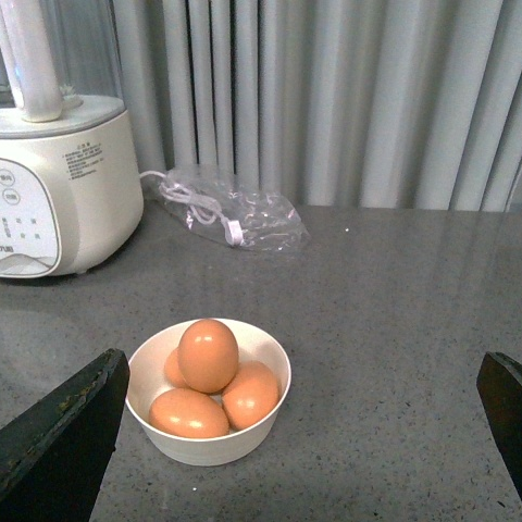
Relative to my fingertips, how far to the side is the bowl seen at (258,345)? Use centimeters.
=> left 1.0 centimeters
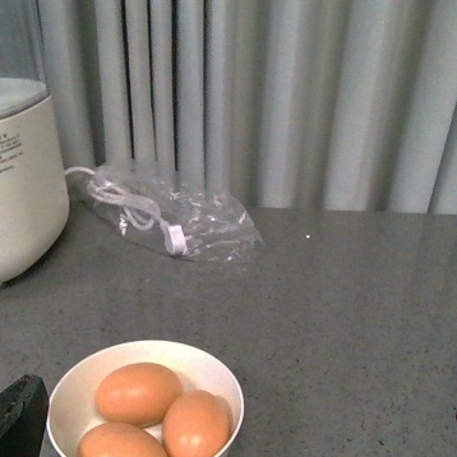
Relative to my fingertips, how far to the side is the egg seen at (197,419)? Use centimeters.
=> left 1.2 centimeters
